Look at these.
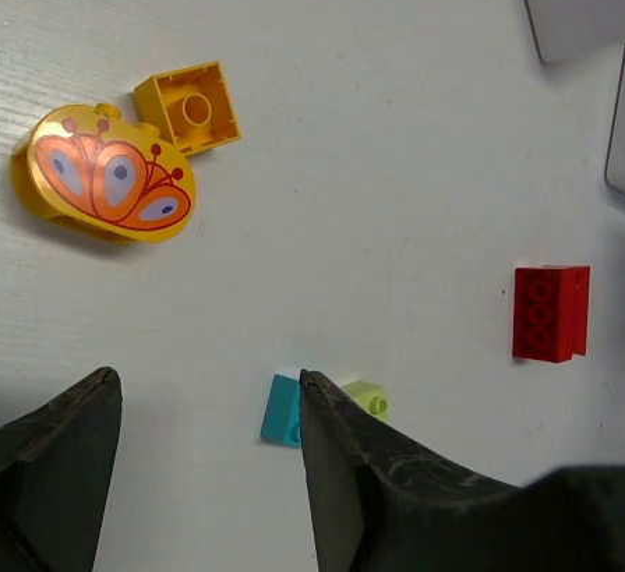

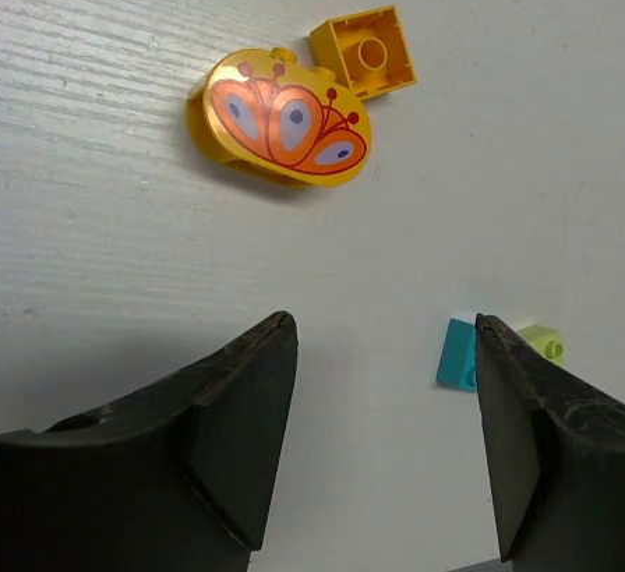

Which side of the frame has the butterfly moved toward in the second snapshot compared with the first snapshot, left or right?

right

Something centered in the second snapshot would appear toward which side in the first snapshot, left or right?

left

